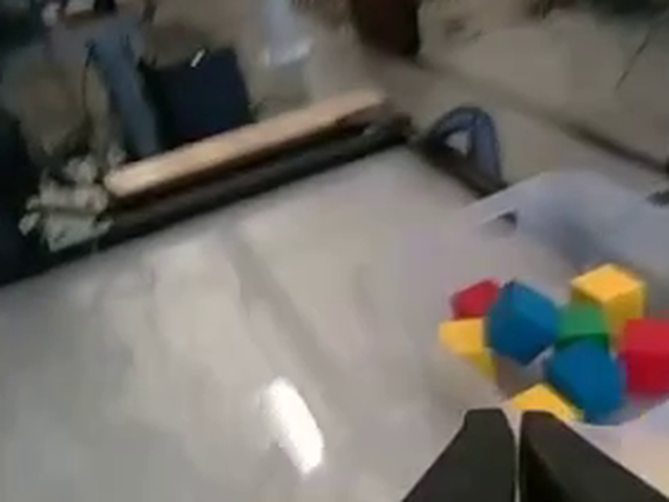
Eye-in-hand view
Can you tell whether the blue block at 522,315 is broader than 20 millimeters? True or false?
True.

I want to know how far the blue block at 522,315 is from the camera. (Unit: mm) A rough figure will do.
Its depth is about 412 millimeters.

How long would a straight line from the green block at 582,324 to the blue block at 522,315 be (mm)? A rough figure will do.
Somewhere around 34 millimeters.

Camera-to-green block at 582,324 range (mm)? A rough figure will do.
I'd estimate 418 millimeters.

